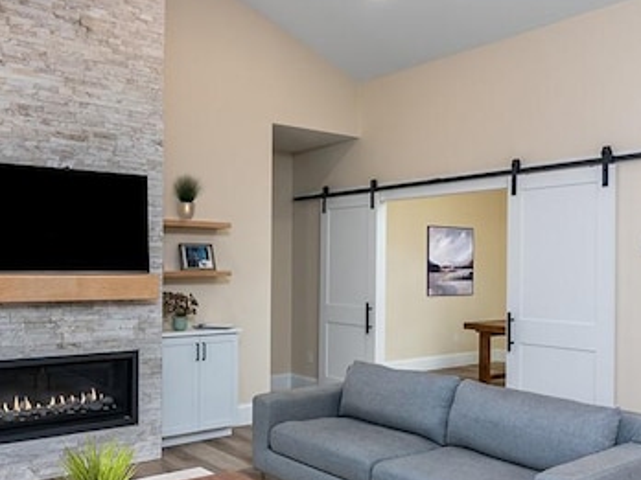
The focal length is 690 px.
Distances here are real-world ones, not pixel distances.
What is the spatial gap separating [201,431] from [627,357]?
3.23 m

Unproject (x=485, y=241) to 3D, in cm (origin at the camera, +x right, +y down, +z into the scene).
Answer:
(232, 4, 1009)

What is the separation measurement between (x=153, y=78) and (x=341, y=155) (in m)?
2.75

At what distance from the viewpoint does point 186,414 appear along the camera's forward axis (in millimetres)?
5353

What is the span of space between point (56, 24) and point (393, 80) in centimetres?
336

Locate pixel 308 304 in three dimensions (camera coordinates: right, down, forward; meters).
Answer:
(-0.15, 0.74, 7.80)

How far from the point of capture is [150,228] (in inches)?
197

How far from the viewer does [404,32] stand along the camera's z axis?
6185 mm

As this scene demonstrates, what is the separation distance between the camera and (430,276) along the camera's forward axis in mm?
9286

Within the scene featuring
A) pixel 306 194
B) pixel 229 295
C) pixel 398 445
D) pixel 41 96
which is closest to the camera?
pixel 398 445

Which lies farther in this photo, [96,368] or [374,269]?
[374,269]

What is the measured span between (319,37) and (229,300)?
8.57ft

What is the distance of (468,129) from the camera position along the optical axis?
20.3 ft

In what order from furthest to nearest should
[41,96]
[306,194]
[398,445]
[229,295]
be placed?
1. [306,194]
2. [229,295]
3. [41,96]
4. [398,445]

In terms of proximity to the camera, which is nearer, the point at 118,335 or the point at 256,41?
the point at 118,335

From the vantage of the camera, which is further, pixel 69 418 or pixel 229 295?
pixel 229 295

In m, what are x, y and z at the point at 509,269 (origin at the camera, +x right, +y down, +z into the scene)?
(1.52, 0.25, 5.77)

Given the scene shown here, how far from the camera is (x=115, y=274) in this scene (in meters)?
4.73

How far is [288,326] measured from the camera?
26.2 feet

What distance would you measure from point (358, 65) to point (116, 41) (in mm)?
2691

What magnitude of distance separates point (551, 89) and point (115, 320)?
3767 millimetres

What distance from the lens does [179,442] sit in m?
5.36

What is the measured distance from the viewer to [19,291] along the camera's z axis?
4.22 m
